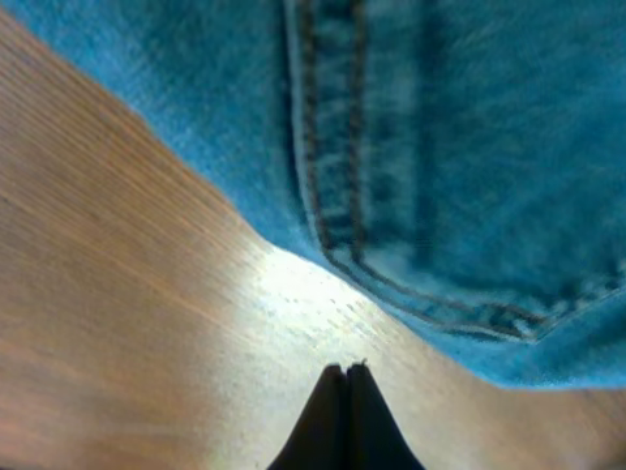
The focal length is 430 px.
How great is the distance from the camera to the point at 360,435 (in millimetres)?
62

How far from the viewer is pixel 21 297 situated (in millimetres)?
156

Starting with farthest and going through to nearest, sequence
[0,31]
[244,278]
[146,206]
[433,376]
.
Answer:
1. [433,376]
2. [244,278]
3. [146,206]
4. [0,31]

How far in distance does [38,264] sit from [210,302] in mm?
55

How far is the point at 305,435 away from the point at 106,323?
0.13 metres

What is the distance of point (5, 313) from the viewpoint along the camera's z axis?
163 mm

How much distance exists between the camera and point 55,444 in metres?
0.25

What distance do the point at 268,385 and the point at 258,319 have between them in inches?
2.14

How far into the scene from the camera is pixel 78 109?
107mm

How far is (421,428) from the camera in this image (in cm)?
24.2

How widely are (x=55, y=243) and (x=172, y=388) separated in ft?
0.32

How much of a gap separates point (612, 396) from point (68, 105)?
10.91 inches

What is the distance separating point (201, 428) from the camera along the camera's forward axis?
23.6 cm

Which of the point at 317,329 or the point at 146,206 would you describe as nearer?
the point at 146,206

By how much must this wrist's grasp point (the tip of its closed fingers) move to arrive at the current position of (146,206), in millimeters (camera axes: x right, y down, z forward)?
(-56, -42, 33)

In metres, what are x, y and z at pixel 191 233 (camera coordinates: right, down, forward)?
(-0.037, -0.001, 0.134)

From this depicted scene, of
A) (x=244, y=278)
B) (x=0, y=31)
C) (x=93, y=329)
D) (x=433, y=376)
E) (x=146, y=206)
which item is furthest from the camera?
(x=433, y=376)

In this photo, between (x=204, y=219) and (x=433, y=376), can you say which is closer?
(x=204, y=219)

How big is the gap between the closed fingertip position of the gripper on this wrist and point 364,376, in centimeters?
1.3

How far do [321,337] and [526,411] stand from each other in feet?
0.47

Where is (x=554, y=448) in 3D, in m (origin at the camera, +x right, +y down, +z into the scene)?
(0.164, 0.145, 0.271)

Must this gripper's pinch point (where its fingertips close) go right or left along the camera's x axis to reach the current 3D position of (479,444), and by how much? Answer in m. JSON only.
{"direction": "right", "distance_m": 0.099}

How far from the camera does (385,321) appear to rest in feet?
0.55

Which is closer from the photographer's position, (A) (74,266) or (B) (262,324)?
(A) (74,266)

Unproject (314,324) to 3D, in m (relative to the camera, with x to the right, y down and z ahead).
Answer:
(0.001, 0.035, 0.168)

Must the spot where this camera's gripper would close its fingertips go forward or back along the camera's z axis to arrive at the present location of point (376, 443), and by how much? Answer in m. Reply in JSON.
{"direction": "back", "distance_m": 0.035}

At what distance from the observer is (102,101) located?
0.11m
